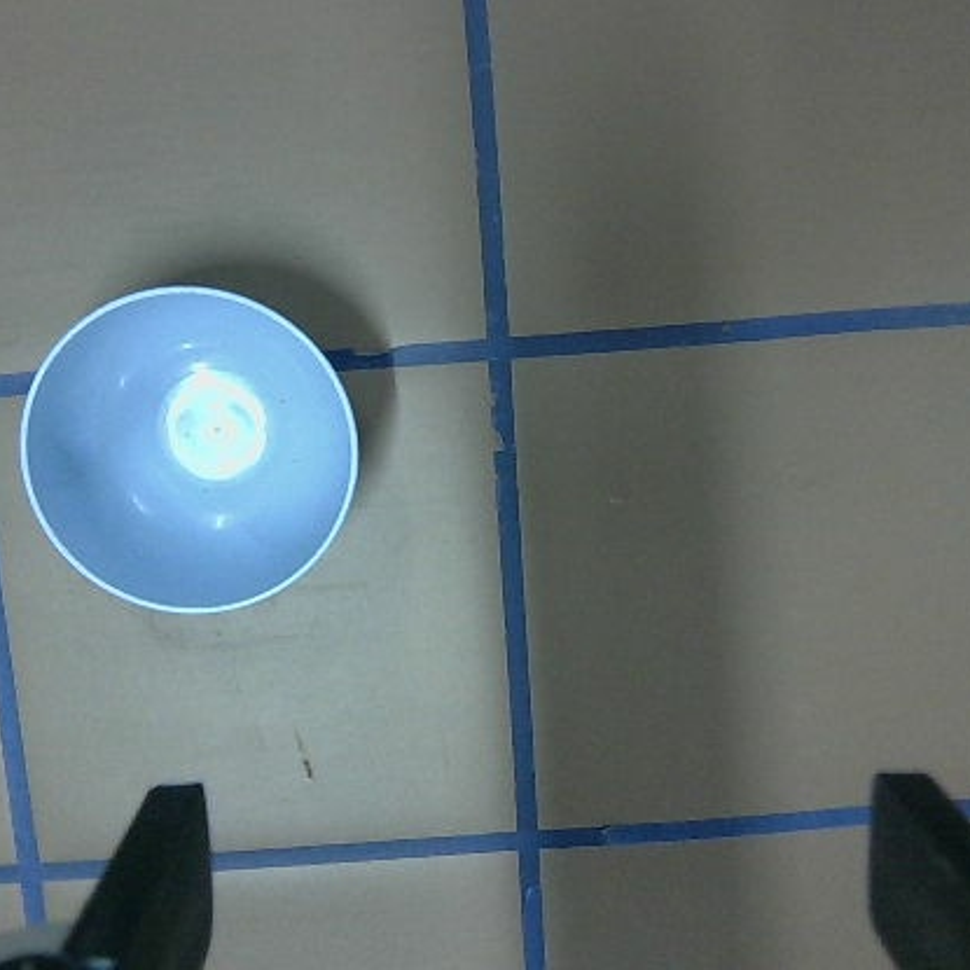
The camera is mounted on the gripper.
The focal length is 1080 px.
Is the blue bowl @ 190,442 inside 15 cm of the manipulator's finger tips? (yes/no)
No
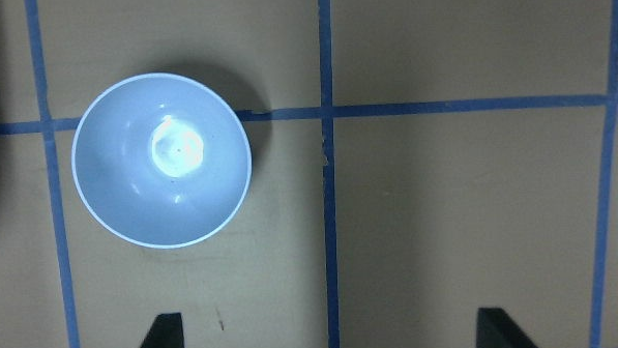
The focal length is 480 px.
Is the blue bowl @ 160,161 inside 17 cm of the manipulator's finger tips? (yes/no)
No
